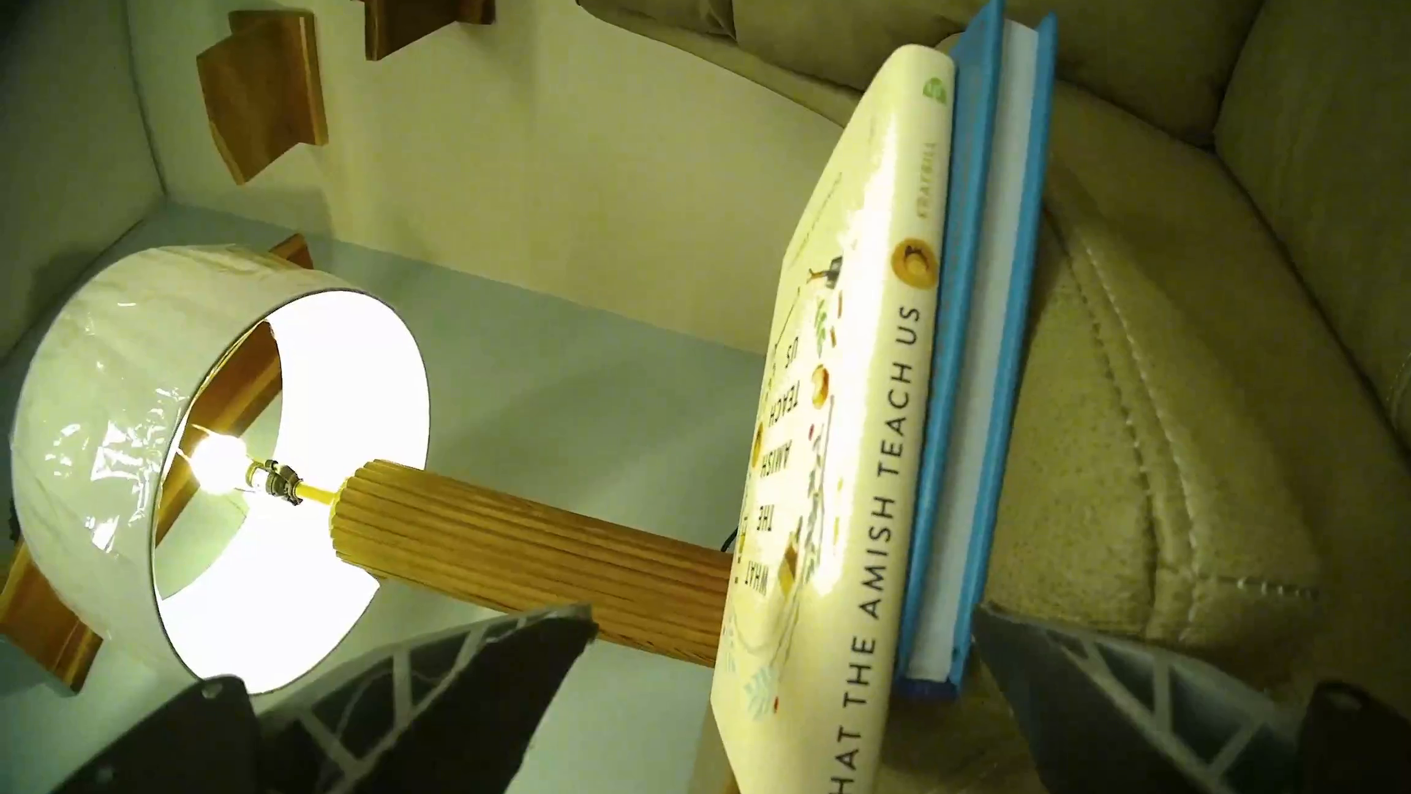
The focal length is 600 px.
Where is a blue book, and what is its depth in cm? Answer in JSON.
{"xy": [1004, 59], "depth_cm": 12.0}
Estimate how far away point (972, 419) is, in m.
0.123
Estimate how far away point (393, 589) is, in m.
0.887
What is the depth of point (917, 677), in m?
0.124
